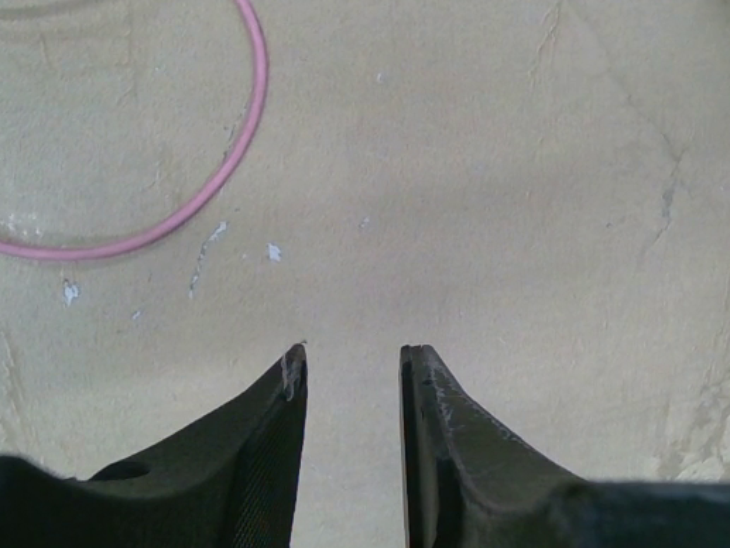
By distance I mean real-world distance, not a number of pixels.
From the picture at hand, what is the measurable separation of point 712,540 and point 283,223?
211 millimetres

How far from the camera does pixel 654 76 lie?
277mm

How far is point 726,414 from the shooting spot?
29.8 centimetres

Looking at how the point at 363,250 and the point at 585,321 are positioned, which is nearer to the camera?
the point at 363,250

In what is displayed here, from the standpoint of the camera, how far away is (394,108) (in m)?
0.24

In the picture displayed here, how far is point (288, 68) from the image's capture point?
23.1cm

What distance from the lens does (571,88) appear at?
10.42 inches

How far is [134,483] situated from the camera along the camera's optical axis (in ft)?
0.22

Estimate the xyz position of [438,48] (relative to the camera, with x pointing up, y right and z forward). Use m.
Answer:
(0.093, 0.031, 0.247)

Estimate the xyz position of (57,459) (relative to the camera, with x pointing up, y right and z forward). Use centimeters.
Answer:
(-6.4, -10.6, 21.7)

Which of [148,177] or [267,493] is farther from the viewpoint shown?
[148,177]

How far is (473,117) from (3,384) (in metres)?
0.20

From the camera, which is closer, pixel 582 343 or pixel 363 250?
pixel 363 250

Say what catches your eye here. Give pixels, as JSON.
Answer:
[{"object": "pink cable", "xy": [74, 124]}]

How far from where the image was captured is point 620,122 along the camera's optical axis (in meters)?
0.27

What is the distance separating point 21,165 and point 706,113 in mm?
297

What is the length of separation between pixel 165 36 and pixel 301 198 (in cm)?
7.5

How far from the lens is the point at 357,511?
24.8 cm
